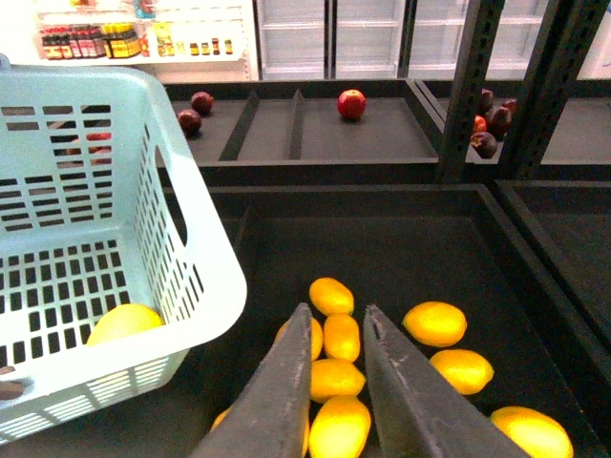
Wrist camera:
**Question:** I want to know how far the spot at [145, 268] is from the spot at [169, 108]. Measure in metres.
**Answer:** 0.181 metres.

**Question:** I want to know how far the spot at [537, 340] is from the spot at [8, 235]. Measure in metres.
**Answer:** 0.721 metres.

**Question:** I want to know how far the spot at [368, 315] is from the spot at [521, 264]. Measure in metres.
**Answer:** 0.671 metres.

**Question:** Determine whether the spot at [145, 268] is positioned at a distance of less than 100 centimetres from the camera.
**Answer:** Yes.

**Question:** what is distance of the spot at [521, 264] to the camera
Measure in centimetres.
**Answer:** 65.7 centimetres.

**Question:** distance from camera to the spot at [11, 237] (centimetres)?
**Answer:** 39.9 centimetres.

